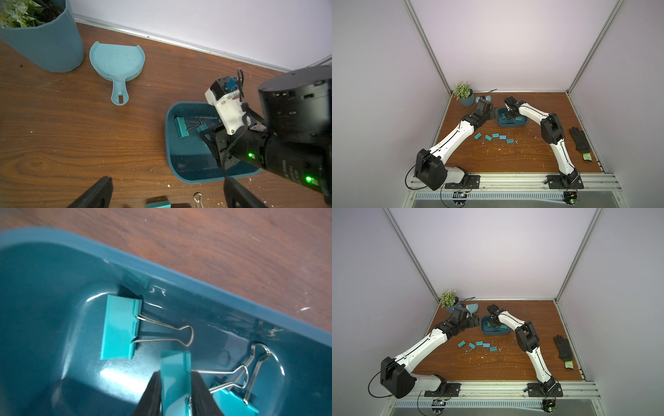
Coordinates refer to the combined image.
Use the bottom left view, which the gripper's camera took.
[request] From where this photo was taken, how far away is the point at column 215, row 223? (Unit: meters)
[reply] ~0.121 meters.
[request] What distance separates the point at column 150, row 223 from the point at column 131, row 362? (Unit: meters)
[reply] ~0.132 meters.
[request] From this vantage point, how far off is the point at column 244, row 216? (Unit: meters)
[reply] ~0.123 meters.
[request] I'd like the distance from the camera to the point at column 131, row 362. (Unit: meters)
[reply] ~0.118 meters.
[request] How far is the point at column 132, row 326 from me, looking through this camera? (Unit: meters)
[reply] ~0.107 meters.
